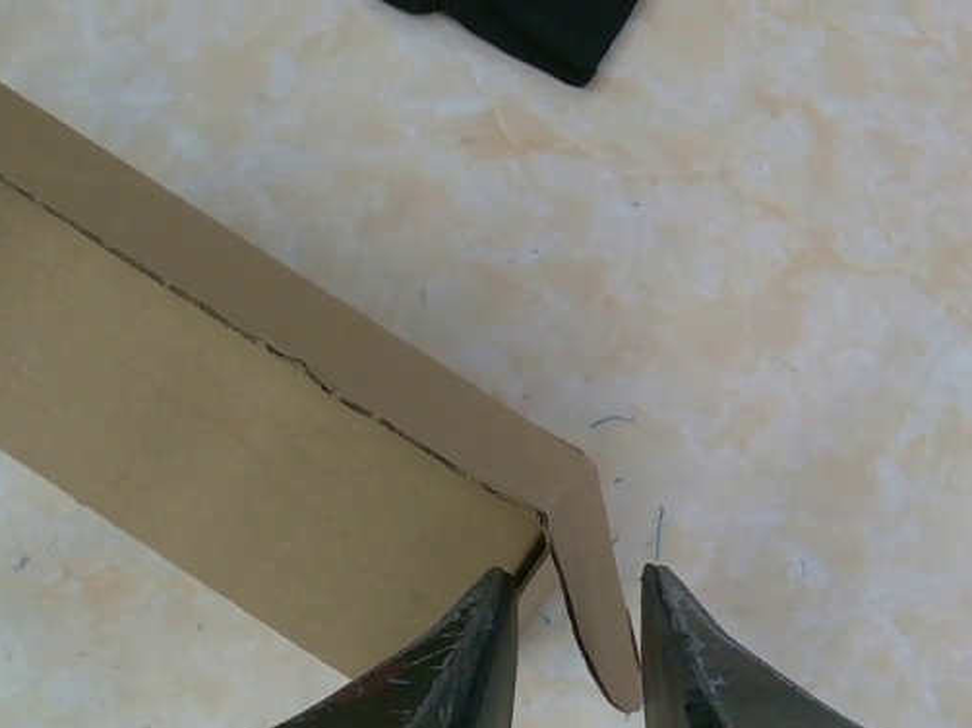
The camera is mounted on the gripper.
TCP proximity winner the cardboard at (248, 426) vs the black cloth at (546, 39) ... cardboard
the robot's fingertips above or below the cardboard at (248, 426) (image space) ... below
